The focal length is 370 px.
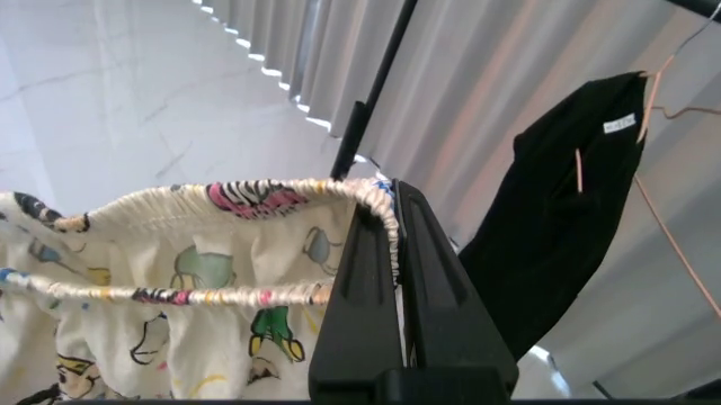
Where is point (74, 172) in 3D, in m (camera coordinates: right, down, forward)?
(-1.044, -0.109, 1.332)

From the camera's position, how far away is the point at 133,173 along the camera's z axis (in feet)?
4.566

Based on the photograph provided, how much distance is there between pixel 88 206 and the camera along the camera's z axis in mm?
1244

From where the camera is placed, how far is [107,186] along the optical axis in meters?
1.325

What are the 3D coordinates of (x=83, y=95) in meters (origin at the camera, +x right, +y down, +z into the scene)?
(-1.236, -0.487, 1.628)

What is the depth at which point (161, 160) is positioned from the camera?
1.477 meters

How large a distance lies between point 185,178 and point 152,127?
0.346 meters

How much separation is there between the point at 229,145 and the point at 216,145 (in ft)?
0.173

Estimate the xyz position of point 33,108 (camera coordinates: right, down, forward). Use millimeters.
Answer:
(-1365, -396, 1514)

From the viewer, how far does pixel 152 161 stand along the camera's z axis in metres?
1.459

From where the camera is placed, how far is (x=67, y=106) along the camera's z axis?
156.2 cm

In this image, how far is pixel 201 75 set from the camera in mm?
1931

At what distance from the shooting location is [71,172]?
52.29 inches

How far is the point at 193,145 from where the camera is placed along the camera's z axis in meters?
1.581
